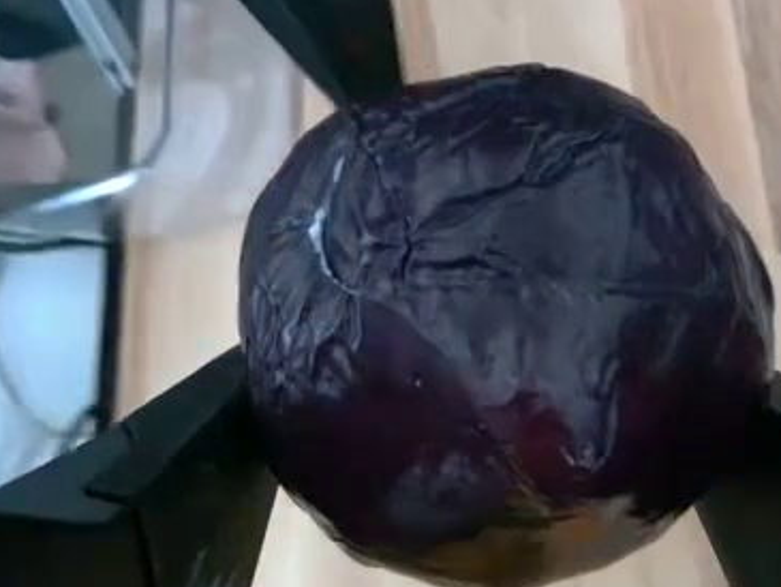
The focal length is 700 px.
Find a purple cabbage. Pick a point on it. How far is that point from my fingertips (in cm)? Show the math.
Where the fingertips would meet: at (478, 365), depth ≈ 10.9 cm
Purple cabbage: at (508, 320), depth ≈ 6.4 cm
Ahead = object depth - fingertip depth = 6.4 - 10.9 = -4.5 cm
Right of the fingertips ≈ -0.2 cm
Down from the fingertips ≈ -1.2 cm
Total distance = sqrt(ahead^2 + right^2 + down^2) = sqrt((-4.5)^2 + (-0.2)^2 + (-1.2)^2) = 4.7 cm
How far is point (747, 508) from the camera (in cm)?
8.5
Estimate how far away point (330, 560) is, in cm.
32.1
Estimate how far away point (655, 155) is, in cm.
7.2
